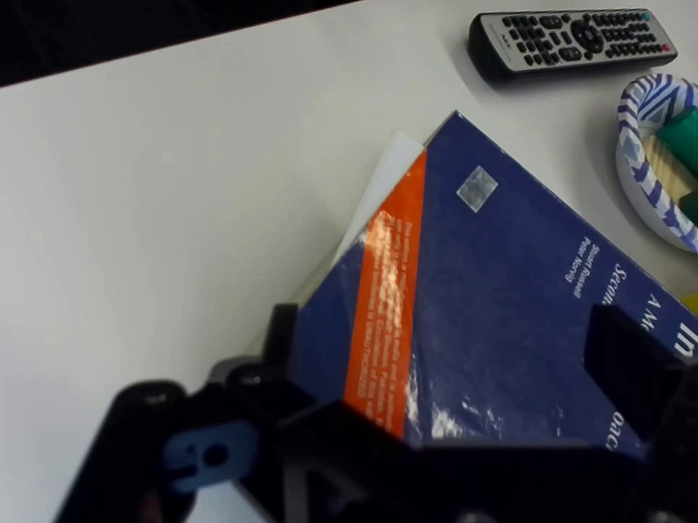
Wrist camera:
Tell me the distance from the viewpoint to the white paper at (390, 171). 23.9 cm
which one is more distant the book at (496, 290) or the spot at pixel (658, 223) the spot at pixel (658, 223)
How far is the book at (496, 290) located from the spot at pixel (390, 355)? 6.4 cm
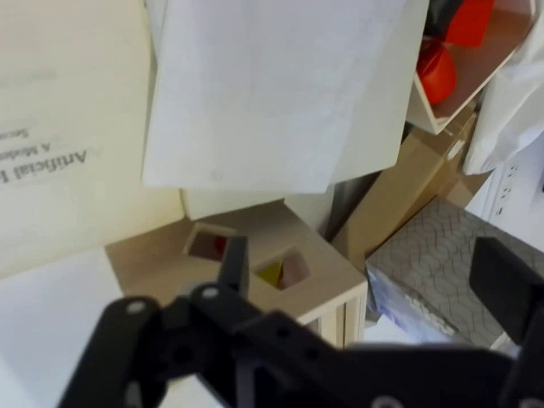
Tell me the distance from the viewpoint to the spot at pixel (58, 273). 31.3 cm
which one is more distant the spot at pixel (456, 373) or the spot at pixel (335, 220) the spot at pixel (335, 220)
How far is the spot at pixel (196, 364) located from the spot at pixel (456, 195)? 40.8 cm
